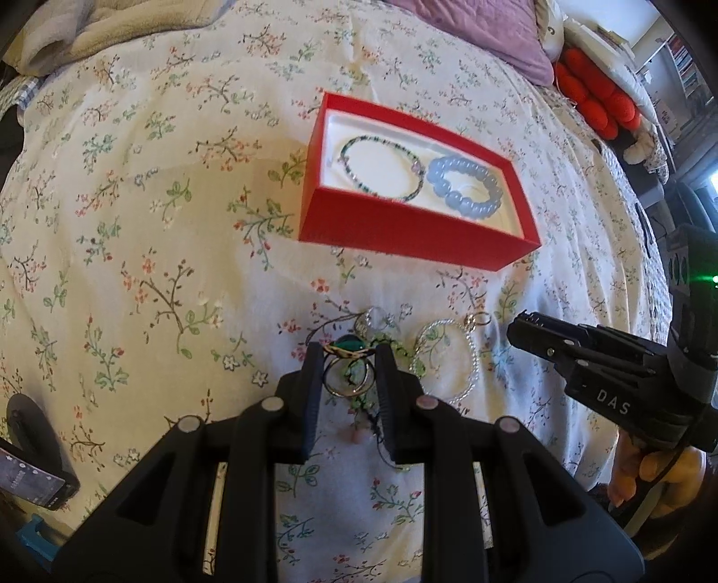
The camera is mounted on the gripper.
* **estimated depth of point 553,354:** 12.9 centimeters
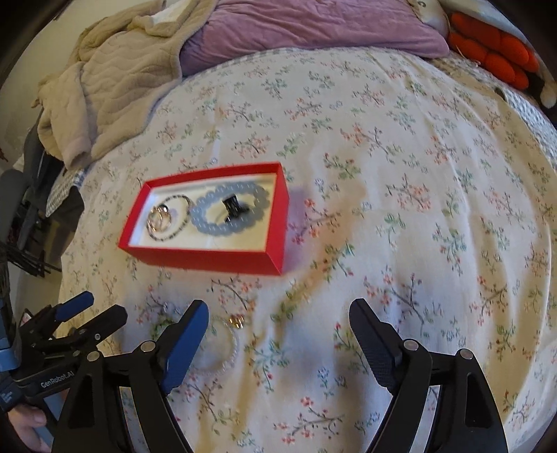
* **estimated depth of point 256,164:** 19.5 centimeters
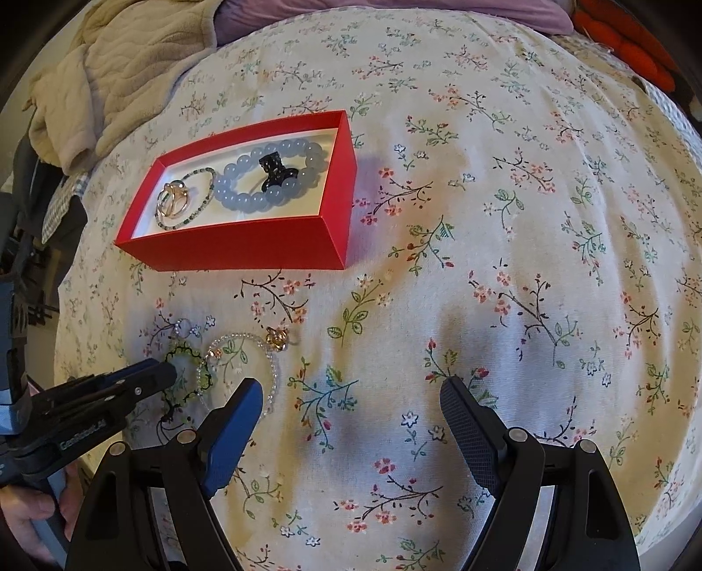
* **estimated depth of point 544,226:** 14.7 centimeters
